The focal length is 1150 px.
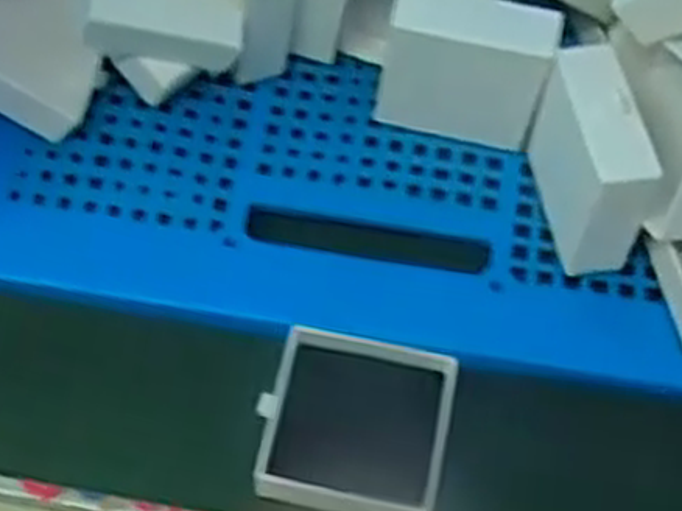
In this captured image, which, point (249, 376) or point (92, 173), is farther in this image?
point (92, 173)

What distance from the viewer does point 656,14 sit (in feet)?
1.89

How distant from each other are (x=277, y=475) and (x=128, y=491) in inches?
3.28

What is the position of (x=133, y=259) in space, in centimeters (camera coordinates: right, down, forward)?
(-11.8, 0.2, 64.8)

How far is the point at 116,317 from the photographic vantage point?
24.11 inches

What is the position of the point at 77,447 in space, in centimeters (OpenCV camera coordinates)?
(-14.2, 10.3, 60.9)

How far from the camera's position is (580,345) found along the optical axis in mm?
635

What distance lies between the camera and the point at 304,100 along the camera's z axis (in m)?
0.71

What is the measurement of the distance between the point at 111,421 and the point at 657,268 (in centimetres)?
30.9

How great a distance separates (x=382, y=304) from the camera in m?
0.64

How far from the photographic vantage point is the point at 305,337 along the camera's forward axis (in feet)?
2.02

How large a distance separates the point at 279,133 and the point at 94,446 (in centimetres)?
22.0

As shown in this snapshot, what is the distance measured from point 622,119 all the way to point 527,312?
0.12 metres

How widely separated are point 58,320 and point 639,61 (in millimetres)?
349

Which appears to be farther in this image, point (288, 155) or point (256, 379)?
point (288, 155)

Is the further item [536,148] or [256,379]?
[536,148]

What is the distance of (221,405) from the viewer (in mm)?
604

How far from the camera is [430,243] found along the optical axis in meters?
0.67

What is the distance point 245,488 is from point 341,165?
0.670 feet

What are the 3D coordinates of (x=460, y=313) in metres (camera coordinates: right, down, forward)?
(0.065, 0.032, 0.640)

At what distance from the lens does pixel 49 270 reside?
63.6 centimetres
